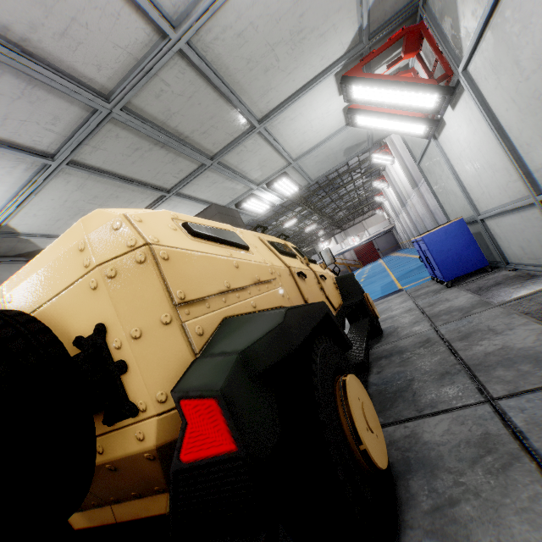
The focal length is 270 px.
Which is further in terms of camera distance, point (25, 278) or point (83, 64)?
point (83, 64)

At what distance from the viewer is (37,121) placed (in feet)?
9.34

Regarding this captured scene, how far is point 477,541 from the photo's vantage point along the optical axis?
3.83ft

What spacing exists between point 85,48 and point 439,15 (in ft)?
13.3

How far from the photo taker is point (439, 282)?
648 cm

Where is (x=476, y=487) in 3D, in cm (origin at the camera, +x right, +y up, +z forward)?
(106, -111, 139)

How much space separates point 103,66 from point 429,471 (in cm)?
421

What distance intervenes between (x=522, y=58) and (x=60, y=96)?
449 centimetres

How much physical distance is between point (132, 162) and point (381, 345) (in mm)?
4639

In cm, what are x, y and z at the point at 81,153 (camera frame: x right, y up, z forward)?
(-243, 151, 348)

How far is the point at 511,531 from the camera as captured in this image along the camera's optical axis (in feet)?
3.76

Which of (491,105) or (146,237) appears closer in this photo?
(146,237)

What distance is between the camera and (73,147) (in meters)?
3.27

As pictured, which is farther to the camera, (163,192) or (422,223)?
(422,223)

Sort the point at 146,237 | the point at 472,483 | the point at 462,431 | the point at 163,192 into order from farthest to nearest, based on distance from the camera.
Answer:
the point at 163,192, the point at 462,431, the point at 472,483, the point at 146,237

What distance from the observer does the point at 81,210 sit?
457 centimetres

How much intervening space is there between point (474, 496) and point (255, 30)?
14.0 ft

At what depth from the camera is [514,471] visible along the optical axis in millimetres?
1384

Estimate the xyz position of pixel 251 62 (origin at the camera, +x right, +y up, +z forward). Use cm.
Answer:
(-24, 256, 332)

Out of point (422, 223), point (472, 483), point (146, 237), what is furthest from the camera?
point (422, 223)

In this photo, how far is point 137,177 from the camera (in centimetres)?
441

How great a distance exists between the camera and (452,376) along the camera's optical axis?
96.6 inches

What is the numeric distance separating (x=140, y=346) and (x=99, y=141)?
345 centimetres
